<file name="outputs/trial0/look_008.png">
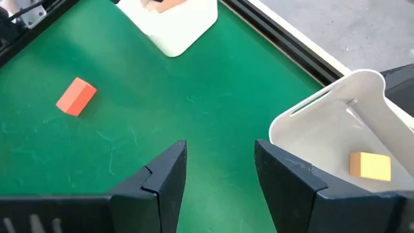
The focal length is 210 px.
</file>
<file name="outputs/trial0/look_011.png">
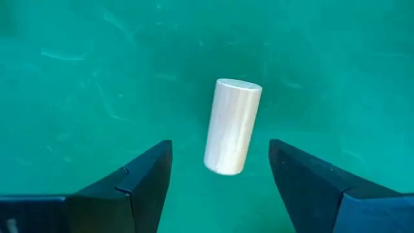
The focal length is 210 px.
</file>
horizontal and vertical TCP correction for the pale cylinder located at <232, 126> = right by 6 millimetres, up by 3 millimetres
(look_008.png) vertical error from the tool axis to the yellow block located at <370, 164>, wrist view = down by 84 millimetres
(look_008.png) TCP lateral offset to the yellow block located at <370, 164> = right by 182 millimetres
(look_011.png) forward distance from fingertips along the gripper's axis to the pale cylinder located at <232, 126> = 26 millimetres
